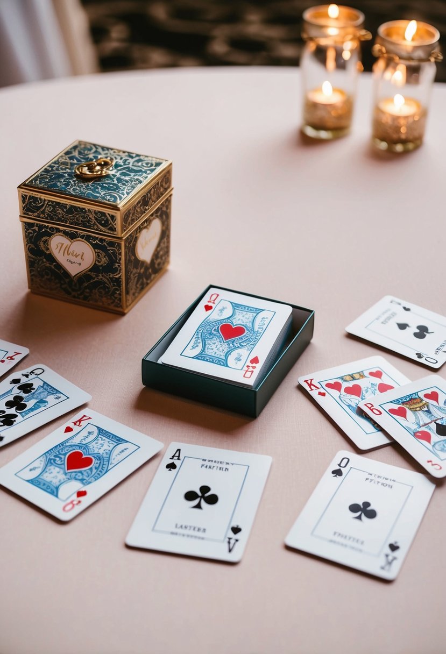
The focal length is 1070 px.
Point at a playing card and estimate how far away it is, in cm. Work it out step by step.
Pixel: (362, 515)
Edges: (287, 542), (434, 487)
Span in pixels = sqrt((434 - 287)^2 + (542 - 487)^2) = 157 px
True span ≈ 8.2 cm
Distance = focal length * true span / span in pixels = 1070 * 8.2 / 157 = 55.9 cm
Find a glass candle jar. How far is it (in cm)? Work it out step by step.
Pixel: (330, 69)
Edges: (325, 138), (335, 5)
Span in pixels = sqrt((335 - 325)^2 + (138 - 5)^2) = 133 px
True span ≈ 10.9 cm
Distance = focal length * true span / span in pixels = 1070 * 10.9 / 133 = 87.7 cm
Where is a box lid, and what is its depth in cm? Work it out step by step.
Pixel: (97, 186)
Edges: (20, 191), (170, 181)
Span in pixels = sqrt((170 - 20)^2 + (191 - 181)^2) = 150 px
True span ≈ 9.3 cm
Distance = focal length * true span / span in pixels = 1070 * 9.3 / 150 = 66.3 cm
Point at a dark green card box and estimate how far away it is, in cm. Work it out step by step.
Pixel: (218, 386)
Edges: (144, 384), (310, 340)
Span in pixels = sqrt((310 - 144)^2 + (384 - 340)^2) = 172 px
True span ≈ 9.9 cm
Distance = focal length * true span / span in pixels = 1070 * 9.9 / 172 = 61.6 cm
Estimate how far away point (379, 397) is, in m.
0.62
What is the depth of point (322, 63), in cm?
86.8
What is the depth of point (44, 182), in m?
0.66
